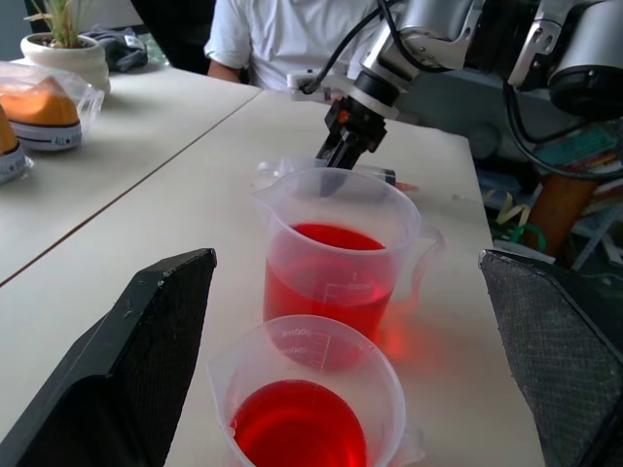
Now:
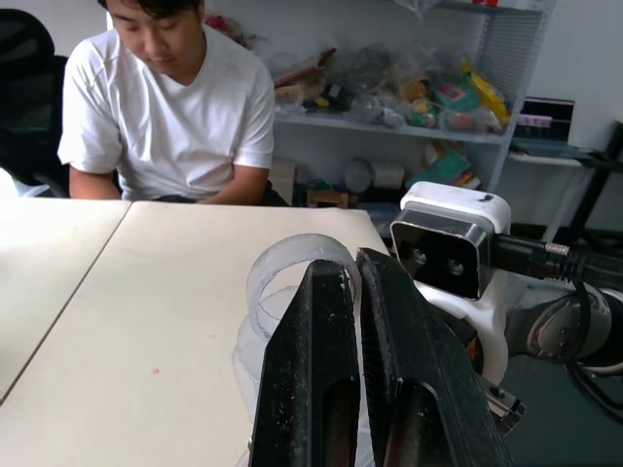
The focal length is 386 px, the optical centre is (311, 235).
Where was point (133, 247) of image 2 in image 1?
[255, 116]
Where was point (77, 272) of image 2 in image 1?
[210, 120]
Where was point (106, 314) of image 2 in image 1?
[225, 147]
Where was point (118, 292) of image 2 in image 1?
[236, 137]
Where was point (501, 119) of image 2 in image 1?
out of view
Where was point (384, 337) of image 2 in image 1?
on the gripper
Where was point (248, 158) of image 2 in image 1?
hidden
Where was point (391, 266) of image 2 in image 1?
on the gripper
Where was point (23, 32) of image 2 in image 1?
out of view
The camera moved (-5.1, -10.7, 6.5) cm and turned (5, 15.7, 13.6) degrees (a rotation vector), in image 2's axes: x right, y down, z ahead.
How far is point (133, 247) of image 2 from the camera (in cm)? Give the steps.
Match in image 1: (255, 116)
Lens distortion: small
Corrected for the turn = (255, 116) rotated by (-5, -15.7, -13.6) degrees = (118, 173)
Disparity in y = 173 - 247 = -74 px
Pixels from centre = 173 - 235 = -62 px
Depth = (focal length × move down - pixels from centre × move ahead) / disparity = (386 × (-10.7) - (-62) × 6.5) / (-74) = (-4130.2 - (-403)) / (-74) = -3727.2 / (-74) = 50.4 cm
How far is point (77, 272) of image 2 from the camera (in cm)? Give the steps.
Match in image 1: (210, 120)
Lens distortion: small
Corrected for the turn = (210, 120) rotated by (-5, -15.7, -13.6) degrees = (65, 186)
Disparity in y = 186 - 272 = -86 px
Pixels from centre = 186 - 235 = -49 px
Depth = (focal length × move down - pixels from centre × move ahead) / disparity = (386 × (-10.7) - (-49) × 6.5) / (-86) = (-4130.2 - (-318.5)) / (-86) = -3811.7 / (-86) = 44.3 cm
